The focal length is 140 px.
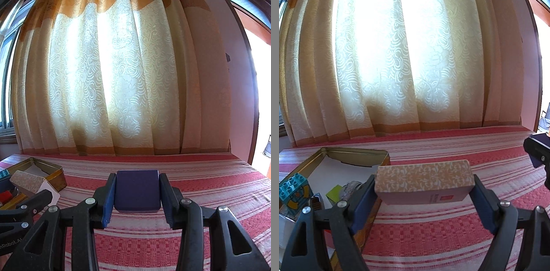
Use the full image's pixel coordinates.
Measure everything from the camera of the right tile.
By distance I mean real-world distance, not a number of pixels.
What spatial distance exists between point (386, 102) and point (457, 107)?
25.0 cm

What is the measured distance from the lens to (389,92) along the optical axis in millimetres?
415

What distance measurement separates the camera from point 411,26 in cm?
33.9

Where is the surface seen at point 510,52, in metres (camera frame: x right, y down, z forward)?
(0.386, -0.350, 0.375)

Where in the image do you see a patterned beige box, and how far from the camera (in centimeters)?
(424, 178), 9.8 centimeters

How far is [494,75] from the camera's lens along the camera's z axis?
41.0 cm

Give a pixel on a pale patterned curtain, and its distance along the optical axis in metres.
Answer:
(405,66), 0.376 metres

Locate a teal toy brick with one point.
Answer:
(293, 188)

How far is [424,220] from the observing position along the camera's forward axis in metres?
0.167

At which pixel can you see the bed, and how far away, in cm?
(427,233), 14.7 cm

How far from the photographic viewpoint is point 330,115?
405 mm

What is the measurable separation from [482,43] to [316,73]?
57.9 centimetres

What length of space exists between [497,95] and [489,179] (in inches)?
14.97

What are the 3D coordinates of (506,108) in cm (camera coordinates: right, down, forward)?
(40.4, -12.6, 48.8)

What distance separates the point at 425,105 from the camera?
1.504ft

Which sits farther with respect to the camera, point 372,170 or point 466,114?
point 466,114

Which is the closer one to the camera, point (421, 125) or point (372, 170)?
point (372, 170)

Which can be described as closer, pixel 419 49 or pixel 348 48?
pixel 348 48

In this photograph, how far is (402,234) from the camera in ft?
0.481

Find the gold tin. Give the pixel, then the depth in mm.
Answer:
(356, 152), 282 mm

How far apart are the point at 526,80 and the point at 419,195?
780 mm

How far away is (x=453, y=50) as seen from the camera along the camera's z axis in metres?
0.372
